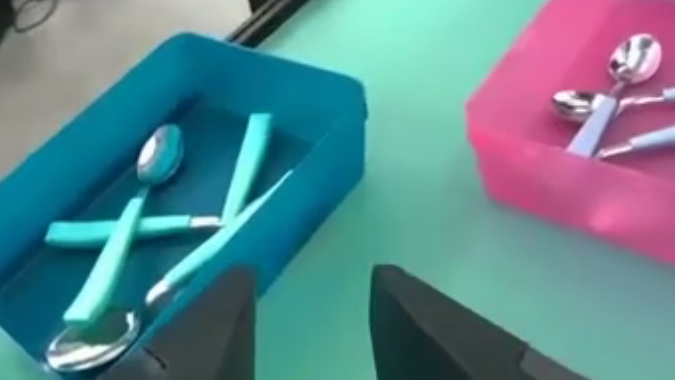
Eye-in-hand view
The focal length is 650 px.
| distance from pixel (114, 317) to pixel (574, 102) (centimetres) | 33 |
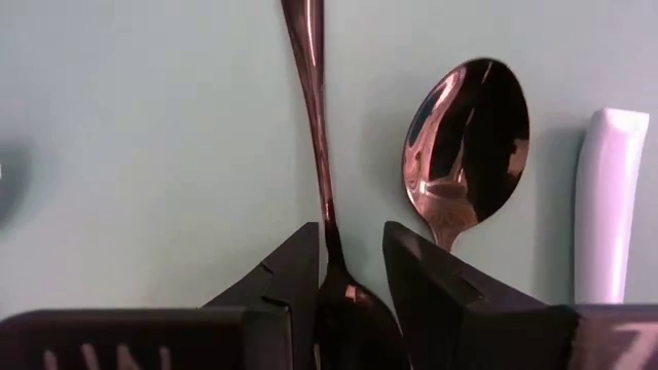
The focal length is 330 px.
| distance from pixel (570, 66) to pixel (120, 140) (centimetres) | 17 |
